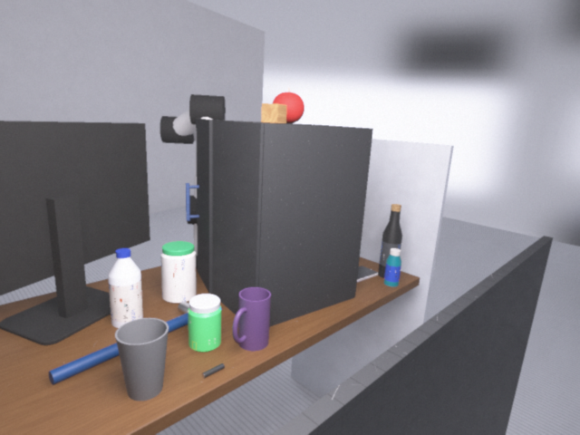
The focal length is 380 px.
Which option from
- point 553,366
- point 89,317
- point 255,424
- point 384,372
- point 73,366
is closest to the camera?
point 384,372

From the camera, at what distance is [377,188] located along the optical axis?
52.30 inches

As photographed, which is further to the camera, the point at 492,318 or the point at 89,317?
the point at 89,317

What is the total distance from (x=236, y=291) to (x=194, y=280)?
0.448 ft

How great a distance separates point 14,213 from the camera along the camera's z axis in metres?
0.726

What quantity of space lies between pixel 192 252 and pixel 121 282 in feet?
0.618

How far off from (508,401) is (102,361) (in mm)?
1006

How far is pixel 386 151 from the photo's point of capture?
1283 millimetres

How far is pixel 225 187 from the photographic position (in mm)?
879

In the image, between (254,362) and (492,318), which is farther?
(254,362)

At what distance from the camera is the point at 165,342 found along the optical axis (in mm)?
622

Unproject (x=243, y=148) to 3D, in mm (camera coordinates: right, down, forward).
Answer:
(-98, -146, 794)

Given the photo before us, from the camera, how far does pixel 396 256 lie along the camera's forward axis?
1101 mm

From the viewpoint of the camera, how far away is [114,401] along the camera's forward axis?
0.619 metres

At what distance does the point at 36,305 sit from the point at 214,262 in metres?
0.419

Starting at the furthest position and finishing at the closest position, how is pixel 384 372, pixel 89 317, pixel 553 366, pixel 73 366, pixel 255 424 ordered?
1. pixel 553 366
2. pixel 255 424
3. pixel 89 317
4. pixel 73 366
5. pixel 384 372

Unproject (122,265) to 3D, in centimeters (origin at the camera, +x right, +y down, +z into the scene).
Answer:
(-35.9, 10.2, 80.8)

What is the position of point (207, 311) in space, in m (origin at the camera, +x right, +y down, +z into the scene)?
(-0.161, 0.184, 0.736)

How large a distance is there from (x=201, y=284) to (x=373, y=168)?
0.706 meters

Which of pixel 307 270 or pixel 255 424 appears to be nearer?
pixel 307 270

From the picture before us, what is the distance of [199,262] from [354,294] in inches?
17.81

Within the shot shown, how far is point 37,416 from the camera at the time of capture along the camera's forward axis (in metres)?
0.581

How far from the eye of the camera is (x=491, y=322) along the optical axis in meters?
0.675
